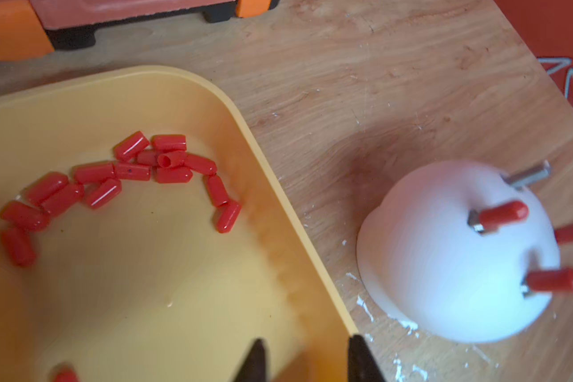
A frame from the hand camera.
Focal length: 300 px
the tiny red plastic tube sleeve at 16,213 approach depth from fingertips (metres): 0.09
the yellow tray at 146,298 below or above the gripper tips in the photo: above
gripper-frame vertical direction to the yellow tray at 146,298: down
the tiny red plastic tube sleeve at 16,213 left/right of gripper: left
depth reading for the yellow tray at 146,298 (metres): 0.20
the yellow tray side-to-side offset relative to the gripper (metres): 0.10 left
